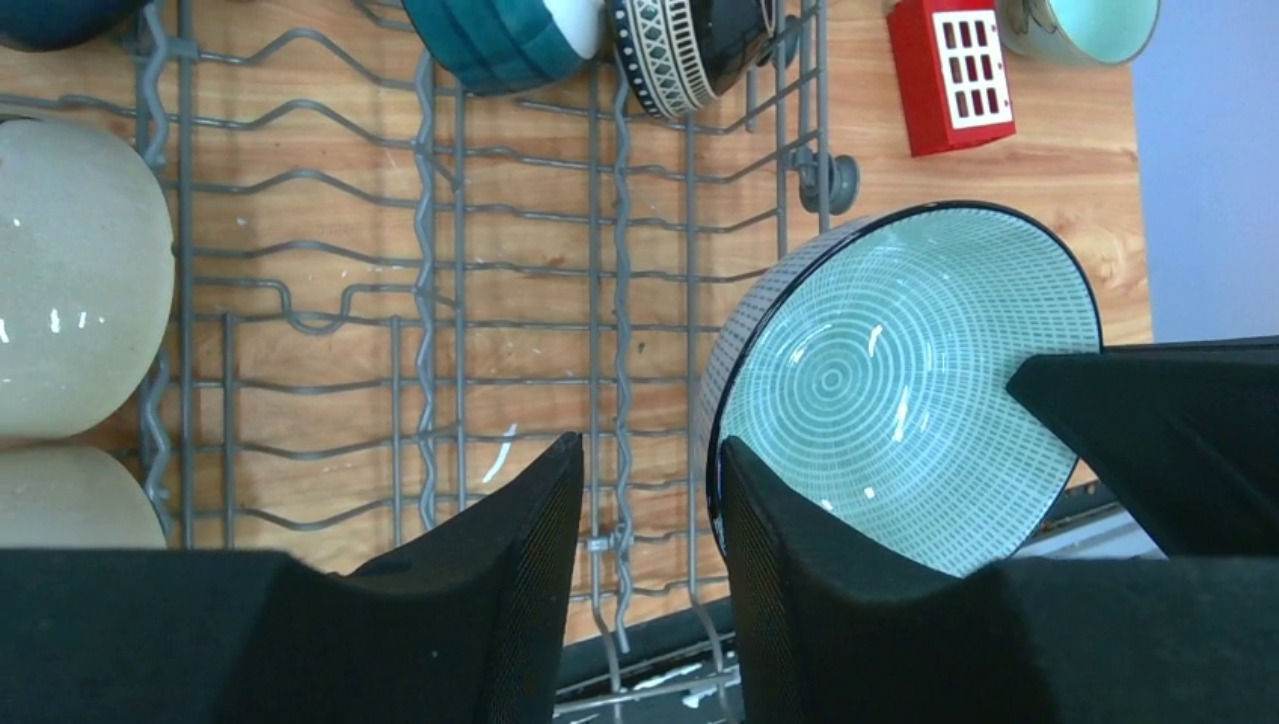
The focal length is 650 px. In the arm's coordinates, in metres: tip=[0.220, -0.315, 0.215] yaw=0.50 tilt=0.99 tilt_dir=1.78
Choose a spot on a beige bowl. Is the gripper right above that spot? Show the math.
Beige bowl: at (86, 227)
Spot straight below the gripper: (493, 420)
Offset right in the image ≈ -0.143 m
Offset up in the image ≈ 0.062 m
Image right, in the arm's axes = (cos(yaw), sin(yaw)) = (cos(0.50), sin(0.50)) = (0.878, 0.479)
Image up, in the arm's axes = (-sin(yaw), cos(yaw)) = (-0.479, 0.878)
Move = offset right × image right + offset up × image up = -0.143 × (0.878, 0.479) + 0.062 × (-0.479, 0.878) = (-0.155, -0.014) m
Goal = tip + move = (0.220, -0.315) + (-0.155, -0.014) = (0.065, -0.329) m
Distance to move = √((-0.155)² + (-0.014)²) = 0.156 m
Lined up (within 0.02 m)? 0.156 ≥ 0.02, so no
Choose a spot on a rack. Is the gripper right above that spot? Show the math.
Rack: at (557, 325)
Spot straight below the gripper: (493, 420)
Offset right in the image ≈ 0.031 m
Offset up in the image ≈ 0.050 m
Image right, in the arm's axes = (cos(yaw), sin(yaw)) = (cos(0.50), sin(0.50)) = (0.878, 0.479)
Image up, in the arm's axes = (-sin(yaw), cos(yaw)) = (-0.479, 0.878)
Move = offset right × image right + offset up × image up = 0.031 × (0.878, 0.479) + 0.050 × (-0.479, 0.878) = (0.003, 0.059) m
Goal = tip + move = (0.220, -0.315) + (0.003, 0.059) = (0.223, -0.256) m
Distance to move = √(0.003² + 0.059²) = 0.059 m
Lined up (within 0.02 m)? 0.059 ≥ 0.02, so no
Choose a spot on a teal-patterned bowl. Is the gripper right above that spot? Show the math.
Teal-patterned bowl: at (881, 332)
Spot straight below the gripper: (493, 420)
Offset right in the image ≈ 0.075 m
Offset up in the image ≈ 0.032 m
Image right, in the arm's axes = (cos(yaw), sin(yaw)) = (cos(0.50), sin(0.50)) = (0.878, 0.479)
Image up, in the arm's axes = (-sin(yaw), cos(yaw)) = (-0.479, 0.878)
Move = offset right × image right + offset up × image up = 0.075 × (0.878, 0.479) + 0.032 × (-0.479, 0.878) = (0.051, 0.064) m
Goal = tip + move = (0.220, -0.315) + (0.051, 0.064) = (0.271, -0.251) m
Distance to move = √(0.051² + 0.064²) = 0.082 m
Lined up (within 0.02 m)? 0.082 ≥ 0.02, so no
